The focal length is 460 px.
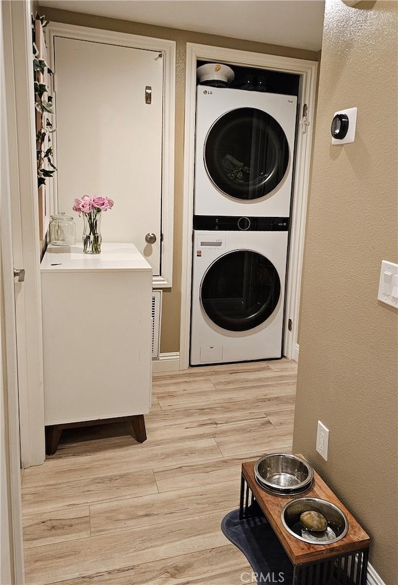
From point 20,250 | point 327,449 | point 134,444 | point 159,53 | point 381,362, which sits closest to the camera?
point 381,362

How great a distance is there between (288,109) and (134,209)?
1329 mm

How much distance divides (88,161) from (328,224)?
6.05 feet

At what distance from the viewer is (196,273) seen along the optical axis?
10.9ft

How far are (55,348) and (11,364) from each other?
103cm

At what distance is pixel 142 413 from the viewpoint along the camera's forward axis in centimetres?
241

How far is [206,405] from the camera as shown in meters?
2.87

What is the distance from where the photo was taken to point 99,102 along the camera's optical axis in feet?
9.45

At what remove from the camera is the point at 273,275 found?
353cm

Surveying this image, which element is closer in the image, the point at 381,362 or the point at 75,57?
the point at 381,362

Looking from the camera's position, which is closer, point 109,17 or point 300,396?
point 300,396

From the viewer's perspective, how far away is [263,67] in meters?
3.16

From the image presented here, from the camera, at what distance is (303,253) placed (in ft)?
11.5

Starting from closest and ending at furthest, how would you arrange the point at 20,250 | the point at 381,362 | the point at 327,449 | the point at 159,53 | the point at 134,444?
the point at 381,362 < the point at 327,449 < the point at 20,250 < the point at 134,444 < the point at 159,53

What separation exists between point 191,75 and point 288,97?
728mm

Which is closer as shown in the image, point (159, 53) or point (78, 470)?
point (78, 470)

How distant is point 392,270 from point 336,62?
767 mm

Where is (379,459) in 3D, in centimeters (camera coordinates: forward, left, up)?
(141, -55, -51)

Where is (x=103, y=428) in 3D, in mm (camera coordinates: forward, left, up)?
(2588, 538, -764)

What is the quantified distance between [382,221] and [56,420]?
1758 mm

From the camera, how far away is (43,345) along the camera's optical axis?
2172mm

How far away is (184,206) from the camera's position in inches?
125

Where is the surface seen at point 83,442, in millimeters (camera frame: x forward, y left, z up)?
(2426, 609, -795)
